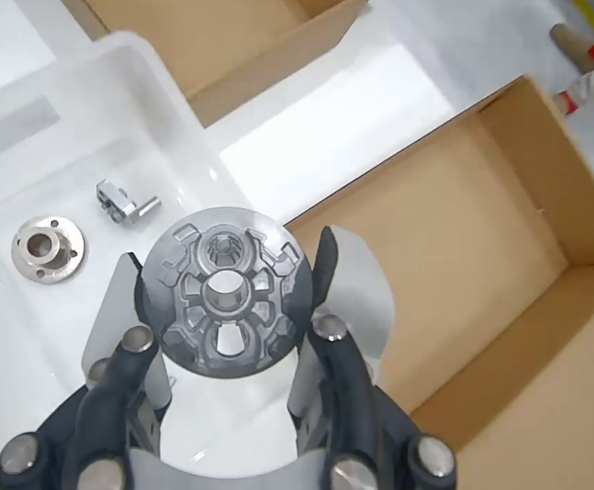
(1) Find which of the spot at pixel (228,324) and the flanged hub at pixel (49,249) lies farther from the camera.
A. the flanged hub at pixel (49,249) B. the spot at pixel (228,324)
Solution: A
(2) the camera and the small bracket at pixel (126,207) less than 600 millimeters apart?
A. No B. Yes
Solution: B
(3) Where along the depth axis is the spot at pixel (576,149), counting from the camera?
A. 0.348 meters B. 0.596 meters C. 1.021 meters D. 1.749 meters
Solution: A
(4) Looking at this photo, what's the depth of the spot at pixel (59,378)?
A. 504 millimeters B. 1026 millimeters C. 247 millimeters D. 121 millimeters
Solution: C
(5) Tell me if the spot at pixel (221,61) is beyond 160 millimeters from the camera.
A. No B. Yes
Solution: B
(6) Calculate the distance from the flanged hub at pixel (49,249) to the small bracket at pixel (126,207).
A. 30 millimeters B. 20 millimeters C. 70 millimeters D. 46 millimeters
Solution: C
